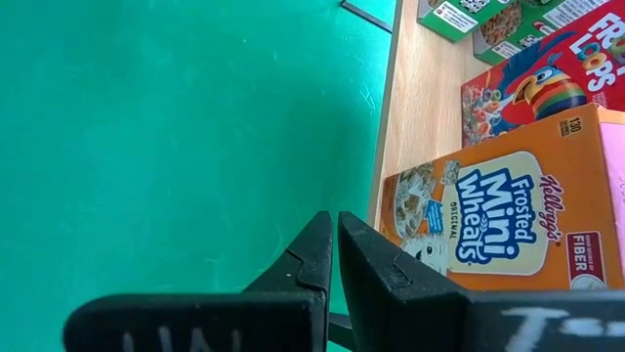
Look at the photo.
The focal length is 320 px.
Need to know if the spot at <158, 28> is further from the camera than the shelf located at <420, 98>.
yes
